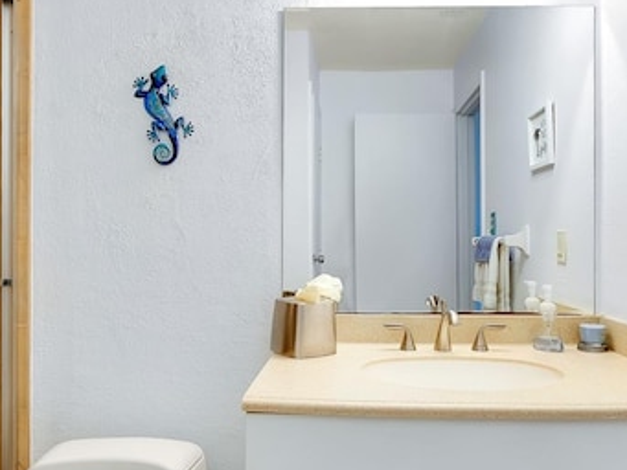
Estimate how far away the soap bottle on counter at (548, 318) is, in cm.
161.0
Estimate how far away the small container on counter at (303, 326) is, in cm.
149.0
